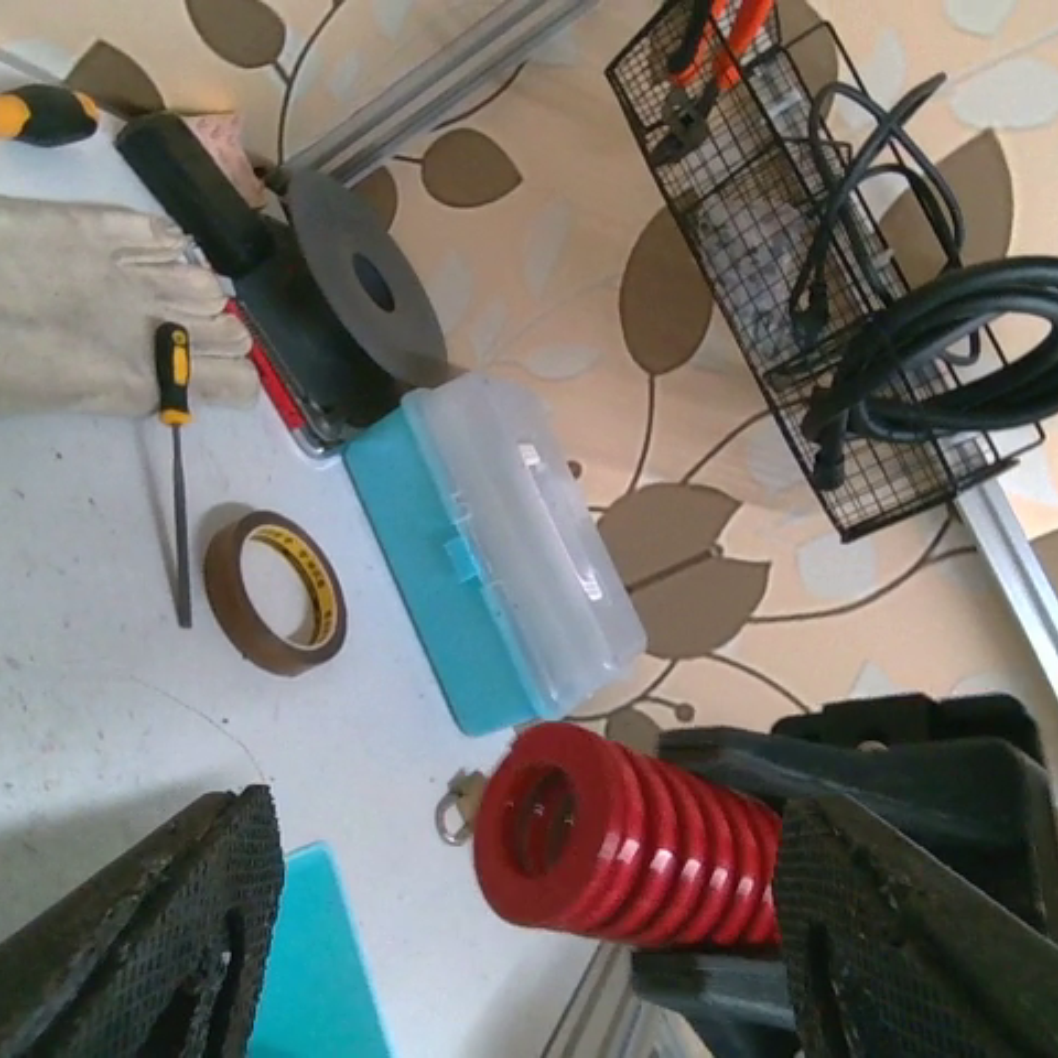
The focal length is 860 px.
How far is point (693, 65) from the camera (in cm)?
55.2
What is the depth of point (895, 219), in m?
0.601
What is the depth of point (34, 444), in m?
0.411
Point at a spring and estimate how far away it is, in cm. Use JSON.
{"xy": [629, 836], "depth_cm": 12.1}
